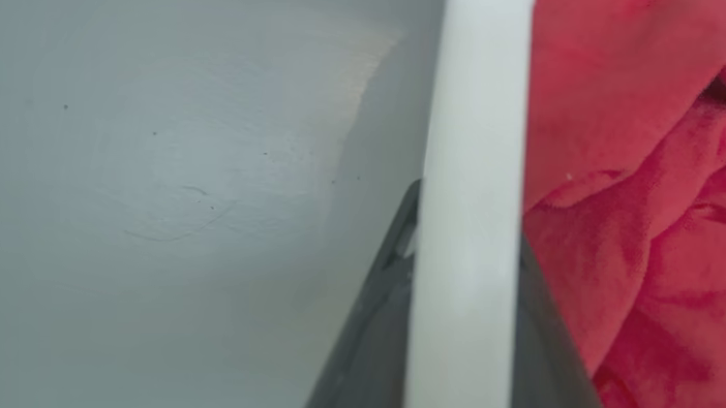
The estimated depth of pixel x=209, y=246 from the camera is 22.3 cm.
Pixel x=195, y=234 lies at roughly 22.2 cm from the camera.
Pixel x=43, y=348 has a depth from the camera of 21.3 cm.
Pixel x=30, y=296 sits 21.4 cm from the camera.
The camera is separated from pixel x=279, y=250 by 22.3 cm.
